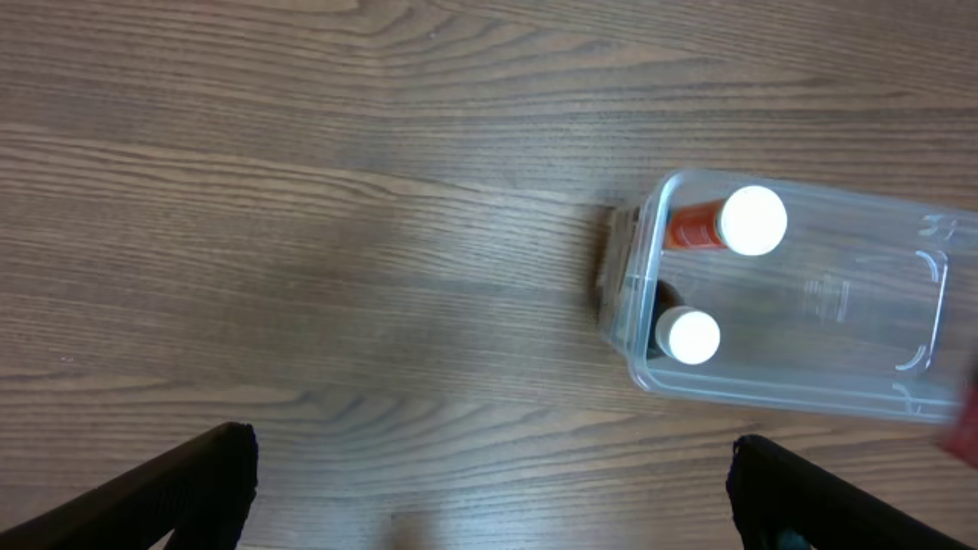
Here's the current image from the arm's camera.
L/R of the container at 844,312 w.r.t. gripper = Right
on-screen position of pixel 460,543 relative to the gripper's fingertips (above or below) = Below
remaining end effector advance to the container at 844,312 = 284 millimetres
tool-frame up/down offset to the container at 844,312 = Down by 135 millimetres
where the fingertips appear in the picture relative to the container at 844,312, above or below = Below
